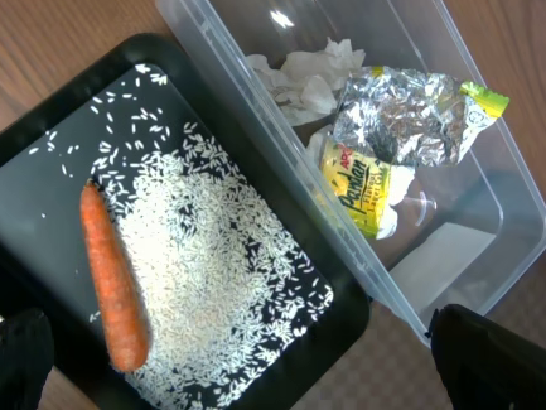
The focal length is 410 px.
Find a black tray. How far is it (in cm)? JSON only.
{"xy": [18, 285], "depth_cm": 27.5}
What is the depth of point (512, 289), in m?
0.411
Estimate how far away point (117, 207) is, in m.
0.291
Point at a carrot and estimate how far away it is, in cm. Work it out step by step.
Pixel: (116, 294)
Endpoints: (94, 185), (133, 370)
Apparent span = sqrt((133 - 94)^2 + (370 - 185)^2) = 189 px
Real span ≈ 12.8 cm
Distance = focal length * real span / apparent span = 410 * 12.8 / 189 = 27.8 cm
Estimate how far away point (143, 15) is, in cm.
29.2
